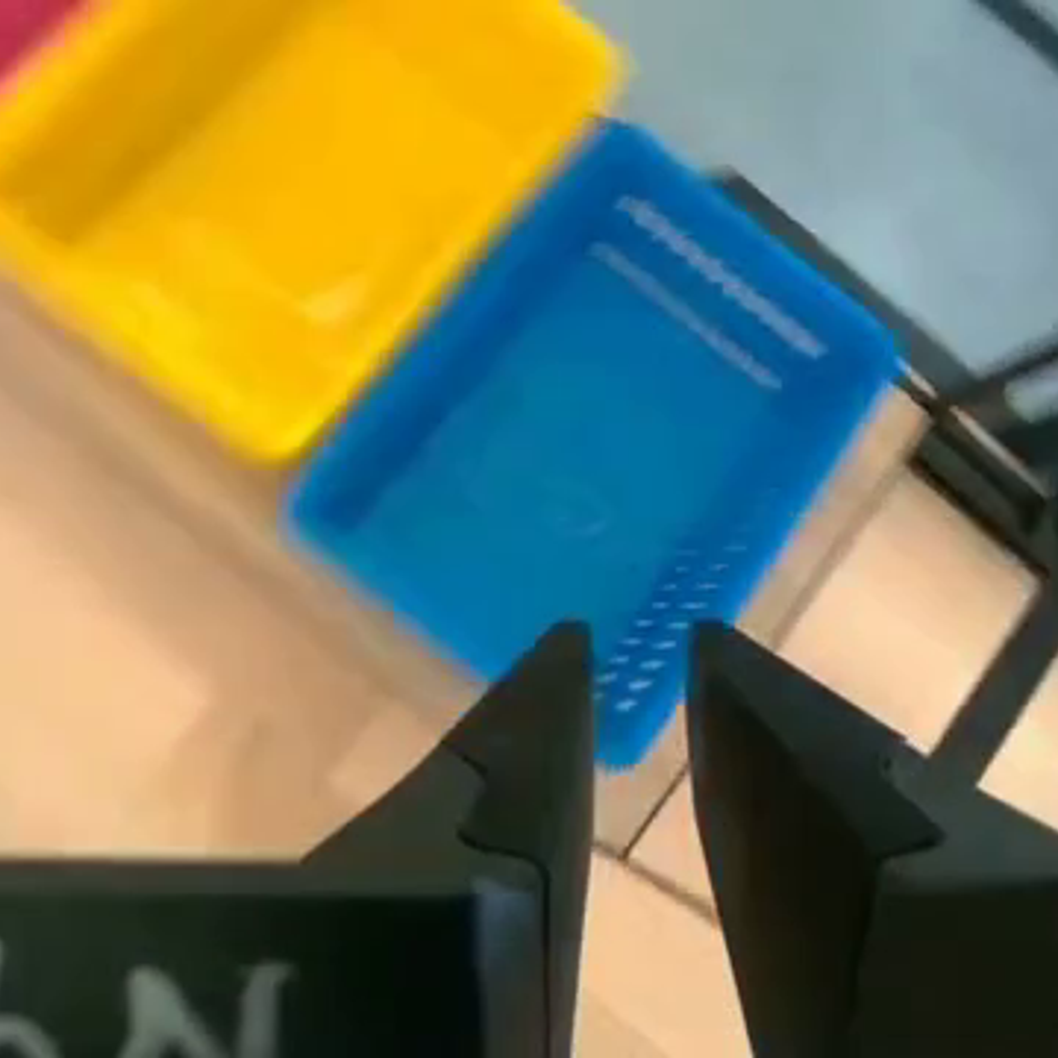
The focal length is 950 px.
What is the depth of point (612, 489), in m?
0.317
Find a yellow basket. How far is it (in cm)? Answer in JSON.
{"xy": [236, 174], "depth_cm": 30.5}
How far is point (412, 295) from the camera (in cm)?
25.1
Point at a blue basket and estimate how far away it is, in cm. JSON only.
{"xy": [571, 471], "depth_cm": 31.5}
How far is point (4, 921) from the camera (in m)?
0.034
